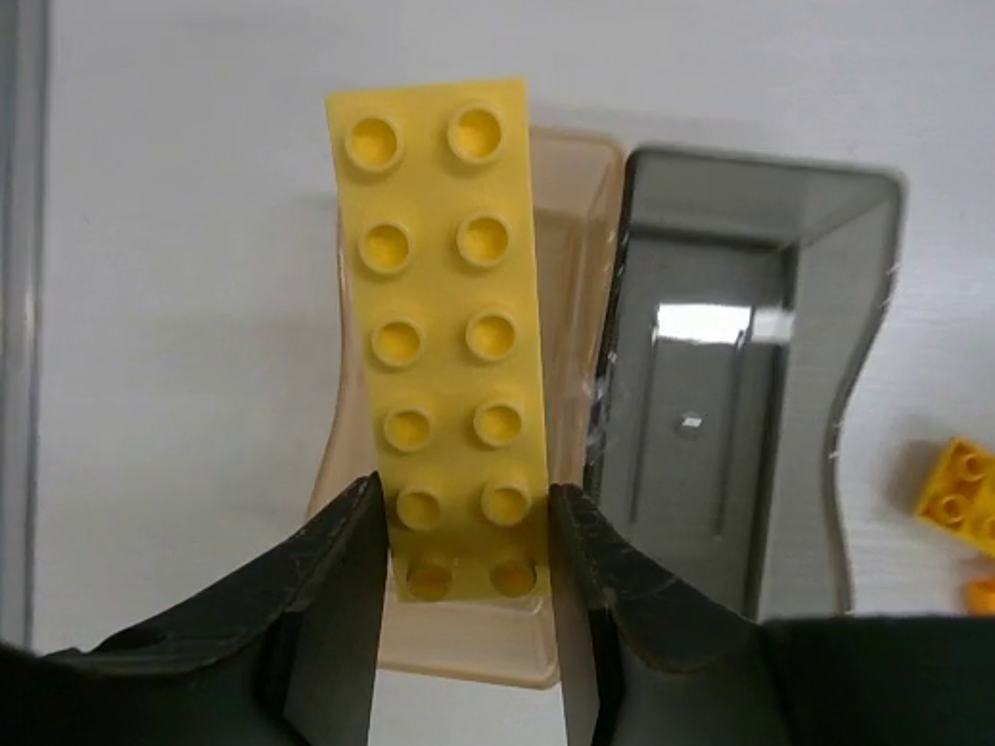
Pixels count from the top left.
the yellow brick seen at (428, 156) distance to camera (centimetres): 11.8
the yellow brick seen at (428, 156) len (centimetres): 9.1
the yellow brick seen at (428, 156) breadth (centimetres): 3.0
